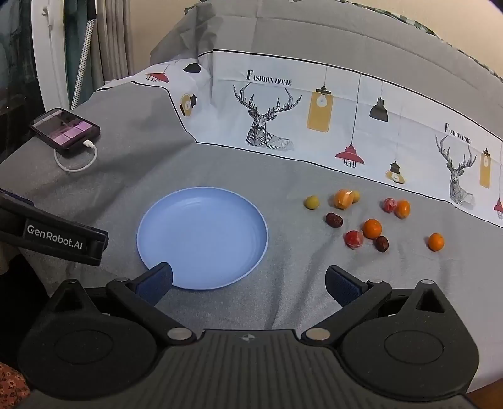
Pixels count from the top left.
Seen from the camera, the small yellow fruit at (x=311, y=202) lies at a depth of 43.4 centimeters.
In reality, the blue plate is 19.8 centimeters wide.
